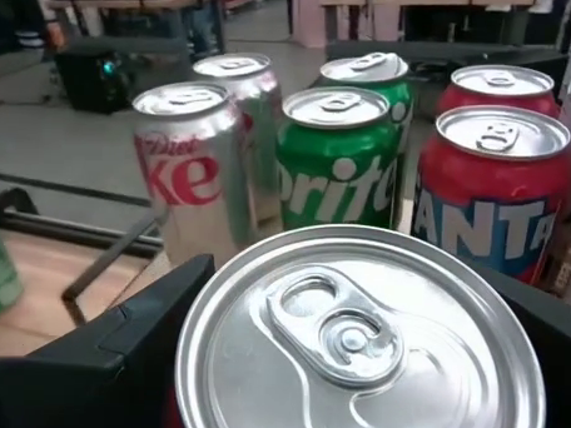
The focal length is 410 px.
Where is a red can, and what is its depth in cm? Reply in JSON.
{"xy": [488, 190], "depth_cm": 16.2}
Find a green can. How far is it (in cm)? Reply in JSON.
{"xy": [339, 173], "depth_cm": 19.4}
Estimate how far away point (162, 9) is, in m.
2.80
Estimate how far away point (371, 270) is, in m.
0.08
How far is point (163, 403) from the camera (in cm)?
7.3
